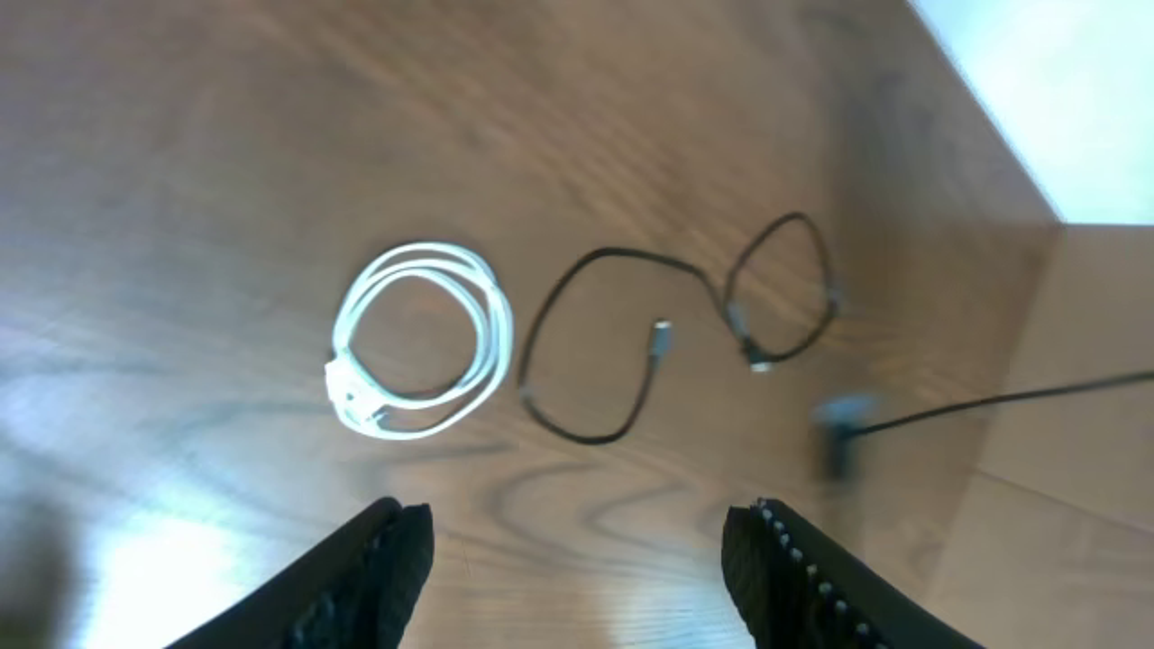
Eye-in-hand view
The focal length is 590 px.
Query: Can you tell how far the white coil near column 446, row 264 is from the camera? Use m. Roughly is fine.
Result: The white coil near column 446, row 264 sits about 0.37 m away.
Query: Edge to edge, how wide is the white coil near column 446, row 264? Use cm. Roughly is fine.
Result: Close to 12 cm.
